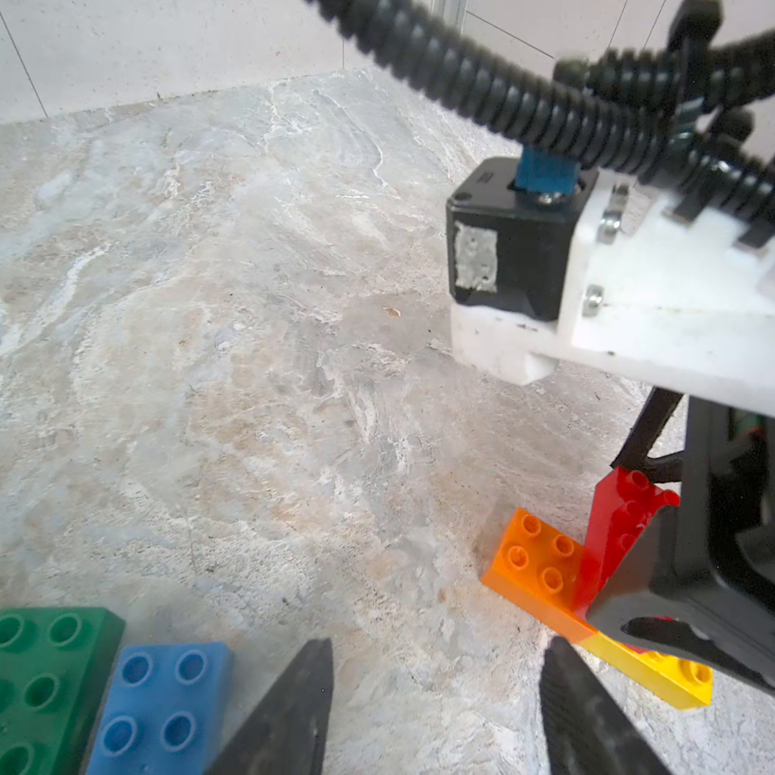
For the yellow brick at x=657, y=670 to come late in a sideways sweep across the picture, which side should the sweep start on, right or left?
left
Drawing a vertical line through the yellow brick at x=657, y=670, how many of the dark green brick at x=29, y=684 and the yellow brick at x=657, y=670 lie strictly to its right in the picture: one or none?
none
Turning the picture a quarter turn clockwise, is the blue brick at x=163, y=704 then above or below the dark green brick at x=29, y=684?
below
